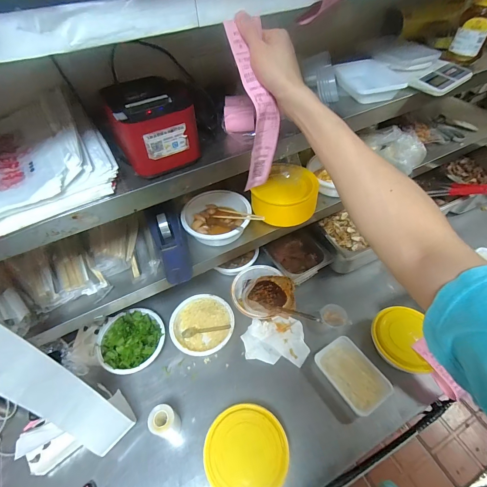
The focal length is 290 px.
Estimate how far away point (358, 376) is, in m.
0.707
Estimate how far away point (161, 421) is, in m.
0.626
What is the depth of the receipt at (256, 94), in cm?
42.6
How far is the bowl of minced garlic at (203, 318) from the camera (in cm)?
81.4
